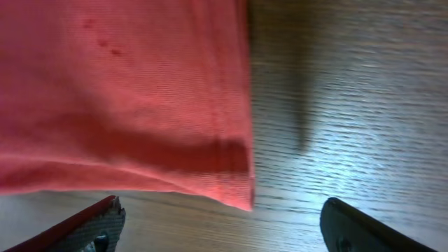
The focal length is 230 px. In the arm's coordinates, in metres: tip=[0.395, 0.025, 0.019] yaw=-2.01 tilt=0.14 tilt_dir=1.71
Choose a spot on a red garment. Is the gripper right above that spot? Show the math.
Red garment: at (124, 106)
Spot straight below the gripper: (226, 176)
Offset right in the image ≈ -0.049 m
Offset up in the image ≈ 0.032 m
Image right, in the arm's axes = (cos(yaw), sin(yaw)) = (cos(-2.01), sin(-2.01)) = (-0.425, -0.905)
Image up, in the arm's axes = (-sin(yaw), cos(yaw)) = (0.905, -0.425)
Move = offset right * image right + offset up * image up = -0.049 * (-0.425, -0.905) + 0.032 * (0.905, -0.425) = (0.050, 0.031) m
Goal = tip + move = (0.395, 0.025) + (0.050, 0.031) = (0.445, 0.056) m
Distance to move = sqrt(0.050^2 + 0.031^2) = 0.059 m
Lined up (within 0.02 m)? 0.059 >= 0.02, so no
